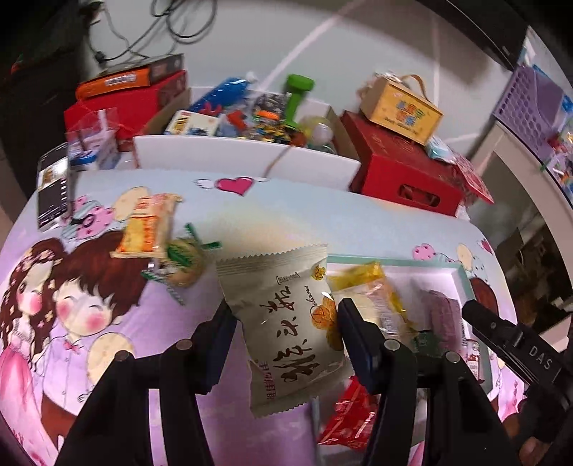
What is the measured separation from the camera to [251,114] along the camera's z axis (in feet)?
1.552

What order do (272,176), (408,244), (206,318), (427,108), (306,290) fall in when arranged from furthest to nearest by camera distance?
(427,108) > (272,176) > (408,244) > (206,318) > (306,290)

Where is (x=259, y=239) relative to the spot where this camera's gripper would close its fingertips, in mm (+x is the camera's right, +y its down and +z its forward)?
(-31, -43, 134)

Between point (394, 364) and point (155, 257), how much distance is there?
8.33 inches

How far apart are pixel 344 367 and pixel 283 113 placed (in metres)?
0.560

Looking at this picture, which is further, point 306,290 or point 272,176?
point 272,176

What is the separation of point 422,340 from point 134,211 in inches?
14.02

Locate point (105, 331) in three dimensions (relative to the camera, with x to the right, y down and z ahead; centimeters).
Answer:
(-18.5, 8.7, 15.7)

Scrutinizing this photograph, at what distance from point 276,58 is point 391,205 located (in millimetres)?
472

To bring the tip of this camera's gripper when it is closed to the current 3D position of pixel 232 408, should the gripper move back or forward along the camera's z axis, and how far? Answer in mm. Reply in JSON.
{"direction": "forward", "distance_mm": 26}

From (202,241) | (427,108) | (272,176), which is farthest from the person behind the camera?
(427,108)

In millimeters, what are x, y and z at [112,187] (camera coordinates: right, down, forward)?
(-273, -94, 261)

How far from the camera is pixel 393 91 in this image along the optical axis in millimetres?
393

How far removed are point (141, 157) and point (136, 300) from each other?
27.4cm

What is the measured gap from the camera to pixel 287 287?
111mm

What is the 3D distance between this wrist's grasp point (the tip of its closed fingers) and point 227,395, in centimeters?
11.8

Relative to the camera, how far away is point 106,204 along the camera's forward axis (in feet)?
0.790

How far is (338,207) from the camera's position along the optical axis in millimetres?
334

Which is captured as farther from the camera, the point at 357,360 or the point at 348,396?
the point at 348,396

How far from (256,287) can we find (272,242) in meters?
0.160

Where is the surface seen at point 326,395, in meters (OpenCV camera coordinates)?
(0.040, 0.146, 0.178)

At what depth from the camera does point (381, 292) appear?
0.202m

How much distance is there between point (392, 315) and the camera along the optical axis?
0.617 feet

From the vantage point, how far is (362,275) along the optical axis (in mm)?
219

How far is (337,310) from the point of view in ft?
0.364

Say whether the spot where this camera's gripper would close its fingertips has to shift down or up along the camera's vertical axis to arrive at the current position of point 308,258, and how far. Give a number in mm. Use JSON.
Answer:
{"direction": "up", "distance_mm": 28}

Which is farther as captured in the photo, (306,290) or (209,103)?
(209,103)
